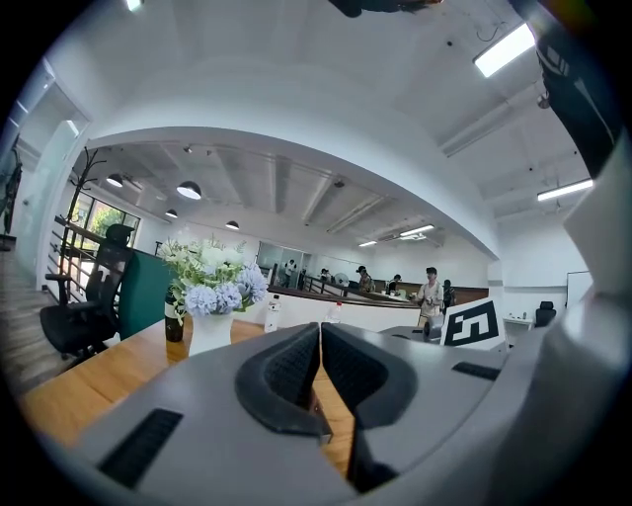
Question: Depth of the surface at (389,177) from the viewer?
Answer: 51.2 inches

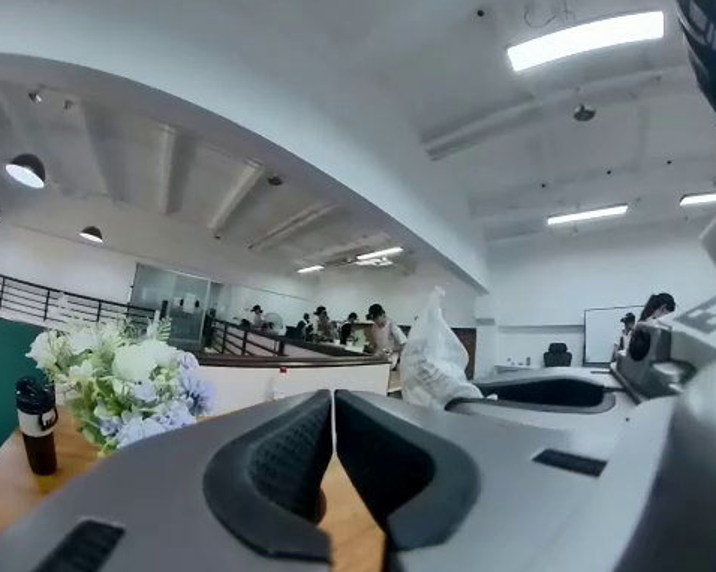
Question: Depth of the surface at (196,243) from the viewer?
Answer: 186.8 inches

